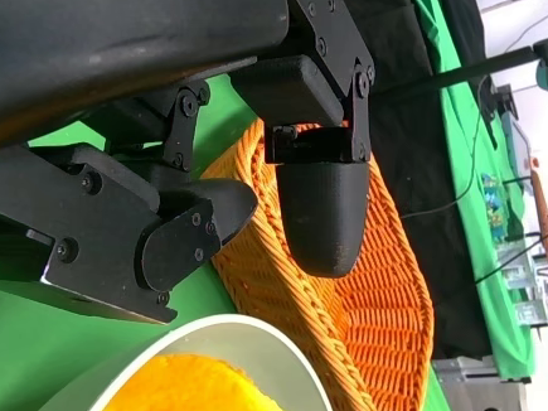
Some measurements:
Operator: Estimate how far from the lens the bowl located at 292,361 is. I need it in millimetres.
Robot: Around 284 millimetres.
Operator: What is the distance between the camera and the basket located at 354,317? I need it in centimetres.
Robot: I'd say 50.7 centimetres.
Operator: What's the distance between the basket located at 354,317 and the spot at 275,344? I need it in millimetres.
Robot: I get 247 millimetres.
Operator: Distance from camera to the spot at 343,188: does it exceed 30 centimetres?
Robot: no
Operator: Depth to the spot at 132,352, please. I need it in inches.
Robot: It's roughly 8.1 inches from the lens.
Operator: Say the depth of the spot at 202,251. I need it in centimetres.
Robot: It's about 11.9 centimetres away.
